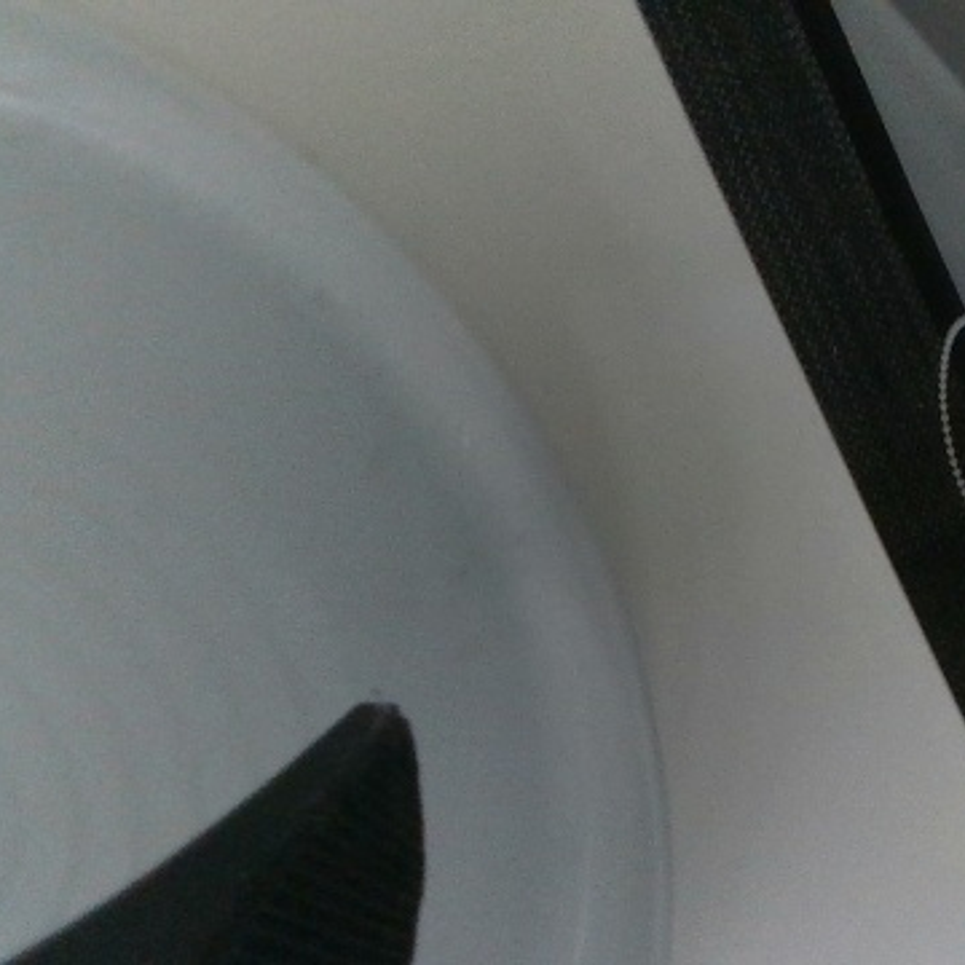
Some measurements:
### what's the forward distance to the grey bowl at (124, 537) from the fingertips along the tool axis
4.9 cm

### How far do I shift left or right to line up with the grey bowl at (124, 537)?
7.8 cm to the left

